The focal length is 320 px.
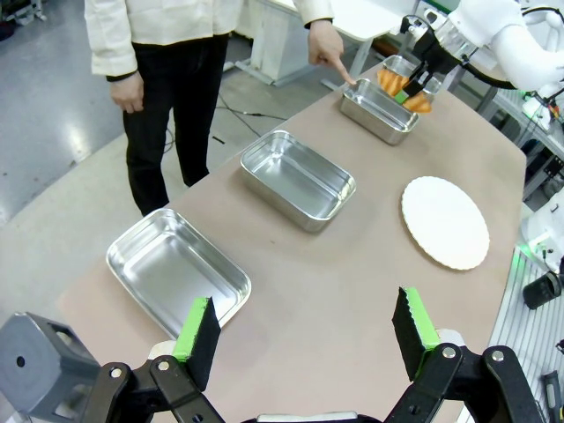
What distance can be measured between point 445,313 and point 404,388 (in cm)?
15.9

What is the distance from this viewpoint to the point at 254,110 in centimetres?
203.8

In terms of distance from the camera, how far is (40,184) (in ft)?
4.714

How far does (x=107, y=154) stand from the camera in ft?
5.335

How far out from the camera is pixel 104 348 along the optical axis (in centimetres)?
36.5

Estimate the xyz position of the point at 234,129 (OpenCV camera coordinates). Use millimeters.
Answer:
(-291, -539, 1919)

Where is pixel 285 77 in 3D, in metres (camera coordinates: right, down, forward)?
(0.025, -1.044, 2.268)

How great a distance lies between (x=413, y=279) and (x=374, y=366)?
17.4cm

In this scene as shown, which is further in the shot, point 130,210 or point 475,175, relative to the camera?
point 130,210

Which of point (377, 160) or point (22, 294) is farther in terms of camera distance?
point (22, 294)

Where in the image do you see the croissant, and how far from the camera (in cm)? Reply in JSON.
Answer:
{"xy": [402, 89], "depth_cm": 59.3}

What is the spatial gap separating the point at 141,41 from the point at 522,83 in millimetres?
819

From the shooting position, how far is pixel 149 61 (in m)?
0.713

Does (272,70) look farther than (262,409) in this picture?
Yes

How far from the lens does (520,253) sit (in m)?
0.813

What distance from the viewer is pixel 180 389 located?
82 mm

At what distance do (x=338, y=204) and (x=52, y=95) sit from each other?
2.358 m

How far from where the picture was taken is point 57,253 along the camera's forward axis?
1.274 m
